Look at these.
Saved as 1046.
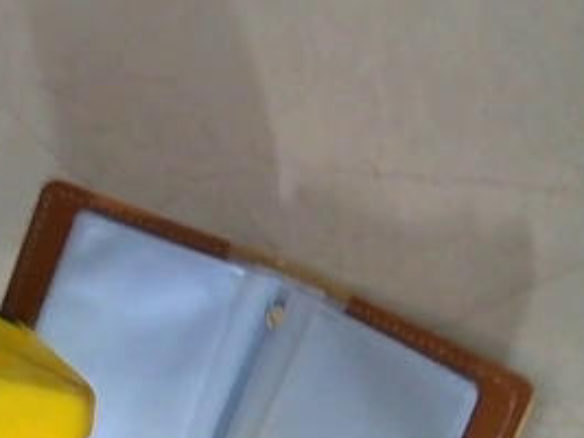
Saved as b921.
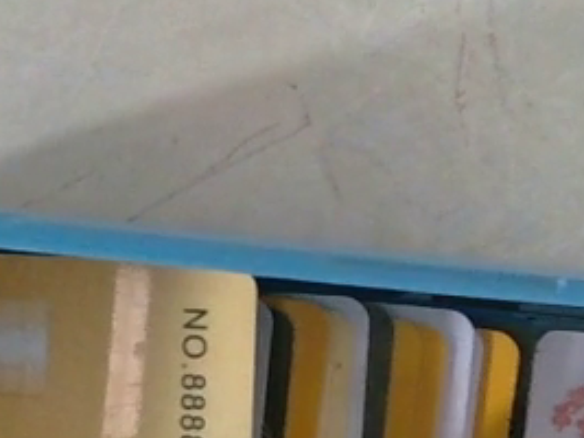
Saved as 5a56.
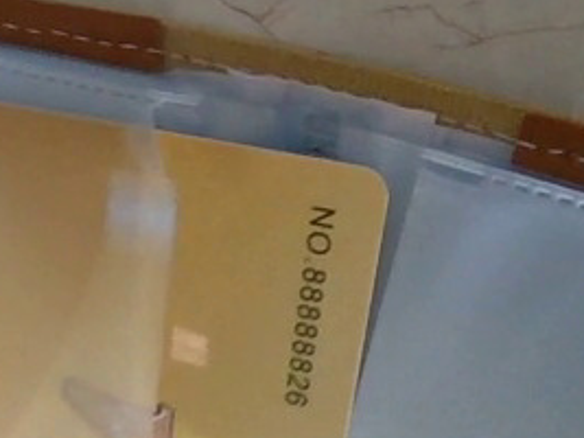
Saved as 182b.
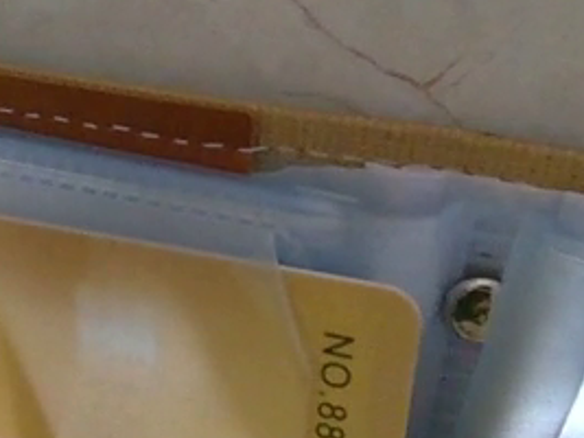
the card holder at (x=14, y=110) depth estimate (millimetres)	81
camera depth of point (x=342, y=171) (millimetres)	76
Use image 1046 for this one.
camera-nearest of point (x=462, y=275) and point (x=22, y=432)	point (x=22, y=432)
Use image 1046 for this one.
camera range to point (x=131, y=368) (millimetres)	261
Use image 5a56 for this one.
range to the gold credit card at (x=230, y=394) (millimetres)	103
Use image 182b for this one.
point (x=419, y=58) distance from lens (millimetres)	78
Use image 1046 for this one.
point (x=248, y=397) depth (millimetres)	251
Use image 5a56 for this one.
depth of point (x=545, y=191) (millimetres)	89
